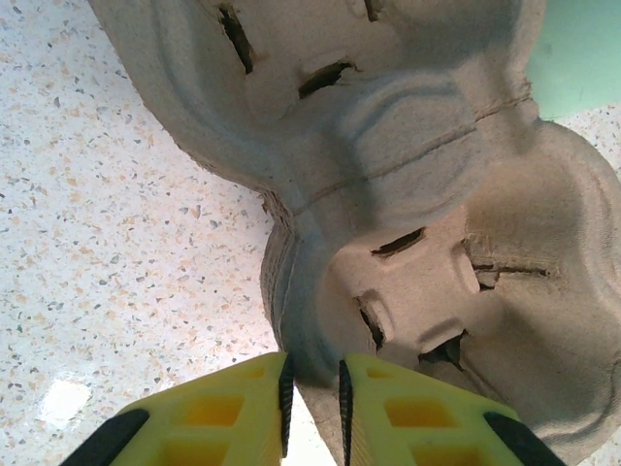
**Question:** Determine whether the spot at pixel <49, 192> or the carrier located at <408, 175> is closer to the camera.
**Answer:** It looks like the carrier located at <408, 175> is nearer.

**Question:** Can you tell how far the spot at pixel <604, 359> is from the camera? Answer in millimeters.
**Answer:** I'd say 111 millimeters.

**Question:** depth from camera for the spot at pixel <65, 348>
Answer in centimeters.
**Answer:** Maybe 17 centimeters.

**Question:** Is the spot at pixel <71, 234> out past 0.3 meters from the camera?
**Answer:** nope

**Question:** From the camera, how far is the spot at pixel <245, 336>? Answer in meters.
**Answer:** It's roughly 0.18 meters from the lens.

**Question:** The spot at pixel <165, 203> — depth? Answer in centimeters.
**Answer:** It's 17 centimeters away.

